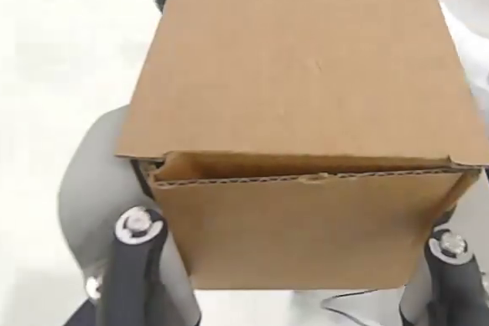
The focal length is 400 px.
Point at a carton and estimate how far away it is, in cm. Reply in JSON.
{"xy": [304, 113], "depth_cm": 9.5}
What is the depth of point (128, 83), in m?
0.526
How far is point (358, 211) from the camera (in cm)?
10.4
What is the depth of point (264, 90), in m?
0.099
